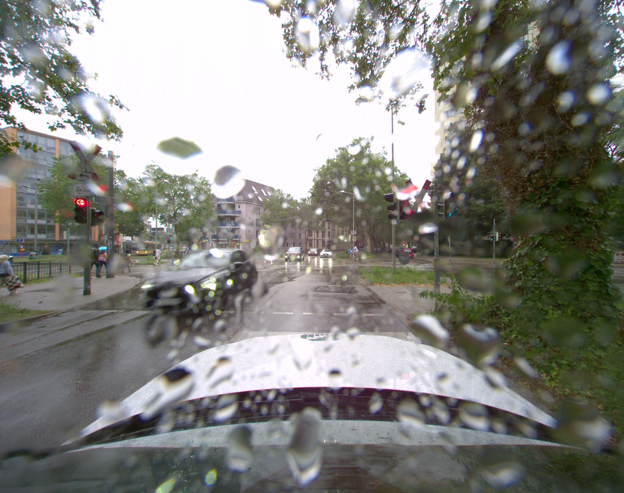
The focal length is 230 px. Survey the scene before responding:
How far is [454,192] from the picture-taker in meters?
6.63

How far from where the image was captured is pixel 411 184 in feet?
23.1

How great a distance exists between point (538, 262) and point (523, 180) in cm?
1033

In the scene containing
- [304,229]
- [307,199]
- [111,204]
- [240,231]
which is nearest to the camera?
[111,204]

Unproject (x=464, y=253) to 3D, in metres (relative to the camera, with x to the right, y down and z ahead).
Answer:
(4.22, 0.24, 6.66)

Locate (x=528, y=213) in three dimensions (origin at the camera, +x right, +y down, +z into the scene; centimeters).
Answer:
(2209, -326, 2435)

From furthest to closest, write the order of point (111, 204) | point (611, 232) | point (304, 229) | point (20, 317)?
1. point (304, 229)
2. point (611, 232)
3. point (111, 204)
4. point (20, 317)

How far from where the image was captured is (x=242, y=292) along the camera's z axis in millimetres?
7154

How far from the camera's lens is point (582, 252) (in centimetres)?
2195

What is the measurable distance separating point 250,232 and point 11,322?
5128cm

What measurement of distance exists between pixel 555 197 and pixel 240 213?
5125 centimetres

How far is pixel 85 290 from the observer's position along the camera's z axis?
8.65 meters

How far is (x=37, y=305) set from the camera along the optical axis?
21.1ft

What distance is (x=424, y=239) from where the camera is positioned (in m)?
40.1

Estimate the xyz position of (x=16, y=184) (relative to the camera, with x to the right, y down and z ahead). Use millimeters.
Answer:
(-53332, -10715, 41508)

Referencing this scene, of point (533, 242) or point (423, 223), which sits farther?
point (533, 242)

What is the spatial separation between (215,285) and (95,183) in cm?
622

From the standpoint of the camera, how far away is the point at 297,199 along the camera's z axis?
5822 cm

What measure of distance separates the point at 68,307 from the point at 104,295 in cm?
162

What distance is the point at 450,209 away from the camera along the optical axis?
6.83m

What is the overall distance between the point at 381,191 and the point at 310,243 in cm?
6905

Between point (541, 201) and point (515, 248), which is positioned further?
point (515, 248)

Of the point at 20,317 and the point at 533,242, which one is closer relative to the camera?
the point at 20,317
